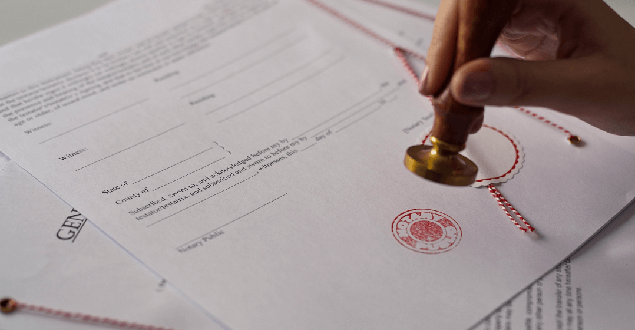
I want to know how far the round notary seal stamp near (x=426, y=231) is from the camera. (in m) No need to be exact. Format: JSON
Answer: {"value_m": 0.27}
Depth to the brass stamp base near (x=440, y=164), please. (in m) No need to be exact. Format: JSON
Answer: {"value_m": 0.25}
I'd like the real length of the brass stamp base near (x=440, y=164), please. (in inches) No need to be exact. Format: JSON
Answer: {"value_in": 1}
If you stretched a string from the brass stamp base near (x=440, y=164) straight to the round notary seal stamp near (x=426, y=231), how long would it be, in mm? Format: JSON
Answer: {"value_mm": 37}
